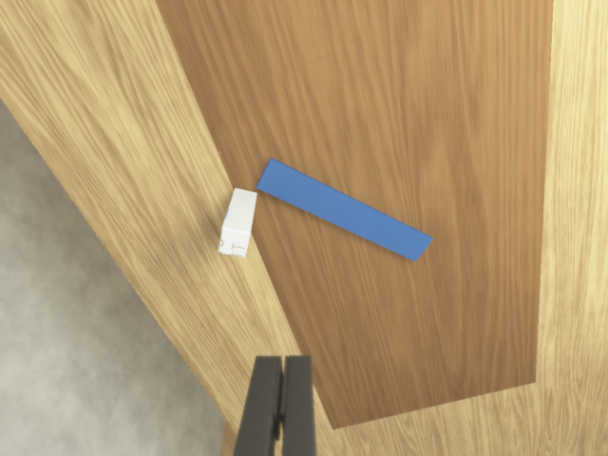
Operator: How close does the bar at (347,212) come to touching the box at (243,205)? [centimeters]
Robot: 0.5 centimetres
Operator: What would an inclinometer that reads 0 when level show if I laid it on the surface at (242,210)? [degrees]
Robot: 90 deg
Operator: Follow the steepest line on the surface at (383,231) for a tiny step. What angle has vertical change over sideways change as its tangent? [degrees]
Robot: 0 deg
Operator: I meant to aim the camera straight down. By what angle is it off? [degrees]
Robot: 28 deg
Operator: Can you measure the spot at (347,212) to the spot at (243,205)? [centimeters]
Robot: 9.7 centimetres
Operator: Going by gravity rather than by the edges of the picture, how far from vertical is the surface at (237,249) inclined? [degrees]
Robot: 90 deg
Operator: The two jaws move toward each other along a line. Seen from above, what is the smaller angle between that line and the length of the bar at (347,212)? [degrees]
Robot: 30 deg
